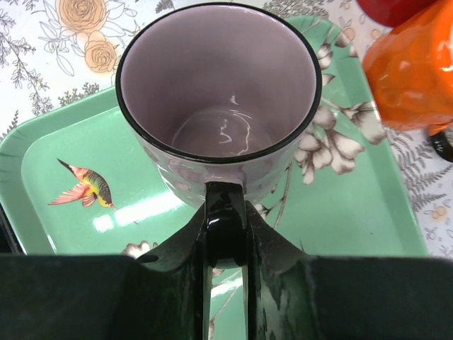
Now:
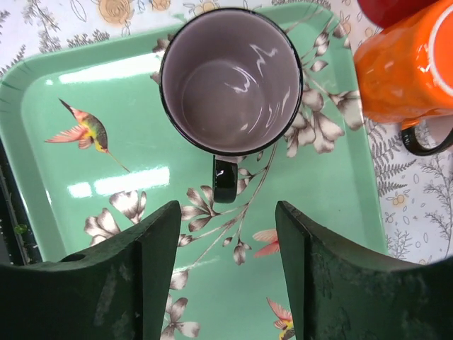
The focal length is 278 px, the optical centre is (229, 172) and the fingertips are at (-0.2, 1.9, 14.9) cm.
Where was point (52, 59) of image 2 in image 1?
[44, 121]
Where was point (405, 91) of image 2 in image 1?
[428, 96]
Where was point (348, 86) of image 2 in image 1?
[361, 97]
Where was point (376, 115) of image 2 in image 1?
[397, 123]
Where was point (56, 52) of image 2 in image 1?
[48, 112]
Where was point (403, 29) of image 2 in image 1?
[417, 28]
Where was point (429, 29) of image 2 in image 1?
[449, 24]
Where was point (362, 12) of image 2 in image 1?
[364, 13]
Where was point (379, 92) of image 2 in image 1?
[397, 100]
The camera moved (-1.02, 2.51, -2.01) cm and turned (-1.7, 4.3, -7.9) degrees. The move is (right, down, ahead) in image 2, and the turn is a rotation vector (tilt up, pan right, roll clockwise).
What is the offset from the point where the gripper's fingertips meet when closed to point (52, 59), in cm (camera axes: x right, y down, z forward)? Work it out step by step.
Same point in image 1: (44, 121)
Lens distortion: small
With the camera's turn undone = (44, 121) rotated by (1.7, -4.3, 7.9) degrees = (21, 81)
Parallax in x = 21 - 52 = -31 px
Pixels from centre = 21 - 229 = -208 px
Depth = (focal length · move right - pixels from centre · move ahead) / parallax = (278 · (-1.02) - (-208) · (-2.01)) / (-31) = (-283.56 - 418.08) / (-31) = -701.64 / (-31) = 22.6 cm
Right of the camera ≈ -14.6 cm
Down from the camera ≈ -9.3 cm
From the fingertips = (right, down, depth) - fingertips = (-14.6, -9.3, 22.6) - (-0.2, 1.9, 14.9) = (-14.4, -11.2, 7.7) cm
Is that point where the fingertips would close? no
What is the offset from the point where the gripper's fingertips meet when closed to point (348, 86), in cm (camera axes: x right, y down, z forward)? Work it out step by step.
Same point in image 1: (361, 97)
Lens distortion: small
With the camera's turn undone = (361, 97) rotated by (1.7, -4.3, 7.9) degrees = (346, 108)
Parallax in y = 108 - 86 = 22 px
Pixels from centre = 108 - 172 = -64 px
Depth = (focal length · move down - pixels from centre · move ahead) / parallax = (278 · 2.51 - (-64) · (-2.01)) / 22 = (697.78 - 128.64) / 22 = 569.14 / 22 = 25.9 cm
Right of the camera = (x - centre x) · depth / focal length = (348 - 229) · 25.9 / 278 = 11.1 cm
Down from the camera = (y - centre y) · depth / focal length = (86 - 172) · 25.9 / 278 = -8.0 cm
From the fingertips = (right, down, depth) - fingertips = (11.1, -8.0, 25.9) - (-0.2, 1.9, 14.9) = (11.3, -9.9, 11.0) cm
Is that point where the fingertips would close? no
